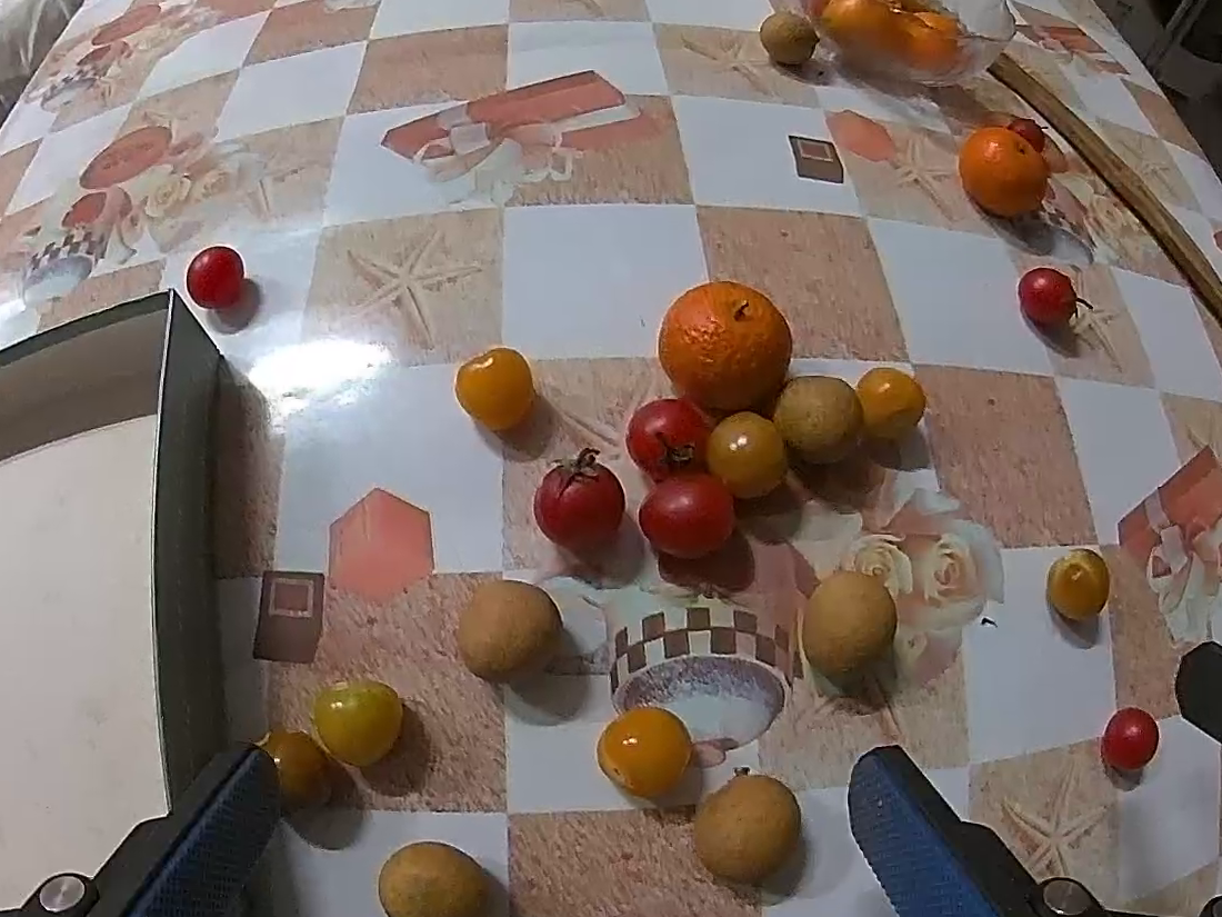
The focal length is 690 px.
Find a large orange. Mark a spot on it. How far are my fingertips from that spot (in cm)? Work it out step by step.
Where the fingertips would meet: pixel (559, 728), depth ≈ 13.1 cm
Large orange: pixel (722, 340), depth ≈ 16.8 cm
Ahead = object depth - fingertip depth = 16.8 - 13.1 = 3.7 cm
Right of the fingertips ≈ 4.2 cm
Down from the fingertips ≈ -8.9 cm
Straight-line distance = sqrt(ahead^2 + right^2 + down^2) = sqrt(3.7^2 + 4.2^2 + (-8.9)^2) = 10.5 cm
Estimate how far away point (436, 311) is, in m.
0.203
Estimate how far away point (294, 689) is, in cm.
17.4
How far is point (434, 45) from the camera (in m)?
0.242
